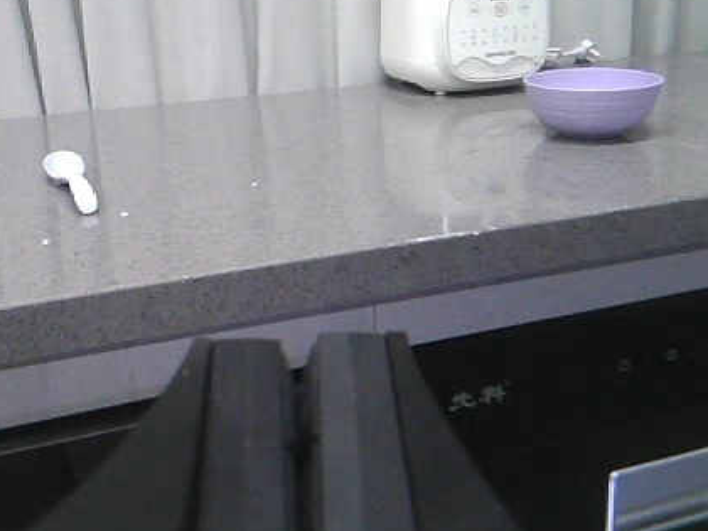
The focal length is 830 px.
Which sits in front relative to the camera, the spot at pixel [530, 311] or the spot at pixel [120, 263]?
the spot at pixel [120, 263]

Which of the spot at pixel [334, 63] or the spot at pixel [125, 375] is the shorter distance from the camera?
the spot at pixel [125, 375]

What's the camera's distance to the spot at pixel [142, 108]? No need to be exact.
43 inches

Quick check: how far is the spot at pixel [125, 375] from the spot at pixel [334, 63]? No need to be exact.
30 inches

depth from camera for the spot at pixel [402, 418]
No need to be exact.
4 inches

What's the 3D distance the spot at pixel [530, 311] to the spot at pixel [120, 263]? No need to be exact.
13 inches

